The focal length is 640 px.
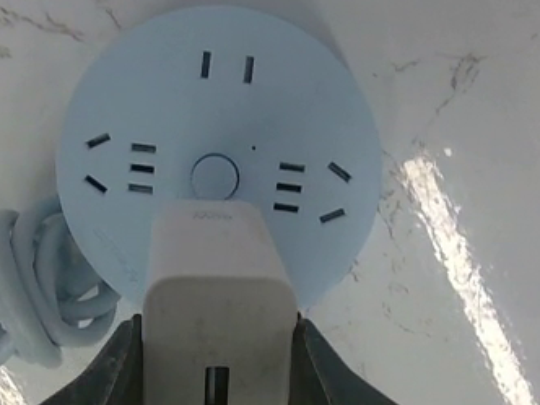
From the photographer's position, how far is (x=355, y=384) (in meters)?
0.101

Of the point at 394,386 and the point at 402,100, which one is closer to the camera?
the point at 402,100

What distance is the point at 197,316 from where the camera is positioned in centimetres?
12.9

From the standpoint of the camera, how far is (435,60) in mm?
210

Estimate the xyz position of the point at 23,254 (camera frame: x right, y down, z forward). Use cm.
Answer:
(-7.7, 1.6, 19.2)

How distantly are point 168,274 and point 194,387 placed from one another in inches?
1.00

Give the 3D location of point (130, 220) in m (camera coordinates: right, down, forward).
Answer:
(-0.044, 0.006, 0.198)

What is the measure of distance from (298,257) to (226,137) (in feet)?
0.142

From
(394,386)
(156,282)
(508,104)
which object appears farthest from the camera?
(394,386)

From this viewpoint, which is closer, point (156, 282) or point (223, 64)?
point (156, 282)

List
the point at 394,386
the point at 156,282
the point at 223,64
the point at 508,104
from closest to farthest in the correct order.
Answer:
1. the point at 156,282
2. the point at 223,64
3. the point at 508,104
4. the point at 394,386

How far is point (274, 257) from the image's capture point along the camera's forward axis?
5.66 inches

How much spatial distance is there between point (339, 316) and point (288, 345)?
0.346ft

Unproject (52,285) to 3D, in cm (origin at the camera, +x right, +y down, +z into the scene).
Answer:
(-7.0, 2.7, 19.9)

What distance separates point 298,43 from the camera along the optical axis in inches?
7.28

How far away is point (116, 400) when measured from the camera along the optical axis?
94mm

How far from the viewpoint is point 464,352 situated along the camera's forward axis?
234mm

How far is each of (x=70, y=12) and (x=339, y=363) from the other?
0.162 metres

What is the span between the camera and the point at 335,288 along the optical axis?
0.233 metres

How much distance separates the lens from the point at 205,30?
0.185m

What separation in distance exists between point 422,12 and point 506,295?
10.1 cm

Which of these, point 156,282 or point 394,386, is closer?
point 156,282

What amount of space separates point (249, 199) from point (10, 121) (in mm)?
99
